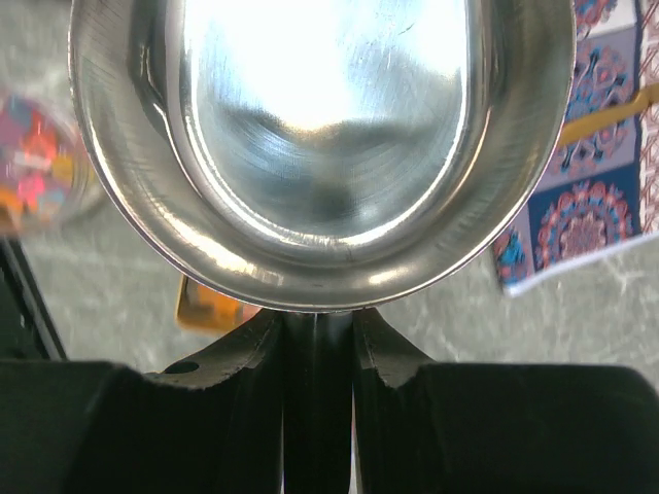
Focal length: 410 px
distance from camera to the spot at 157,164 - 0.100 meters
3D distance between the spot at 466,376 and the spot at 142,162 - 0.093 meters
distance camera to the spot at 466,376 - 0.033 meters
